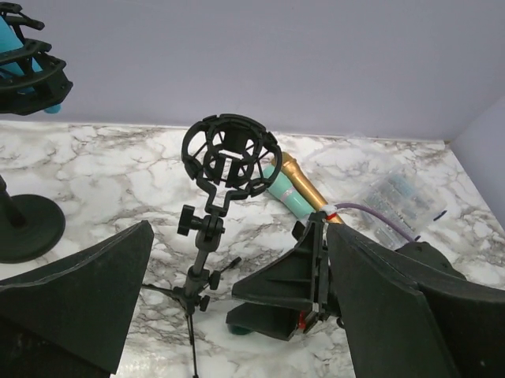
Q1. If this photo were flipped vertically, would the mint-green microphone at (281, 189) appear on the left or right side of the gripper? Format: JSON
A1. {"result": "right"}

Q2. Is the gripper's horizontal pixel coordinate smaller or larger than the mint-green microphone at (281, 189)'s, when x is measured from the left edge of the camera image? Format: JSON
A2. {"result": "smaller"}

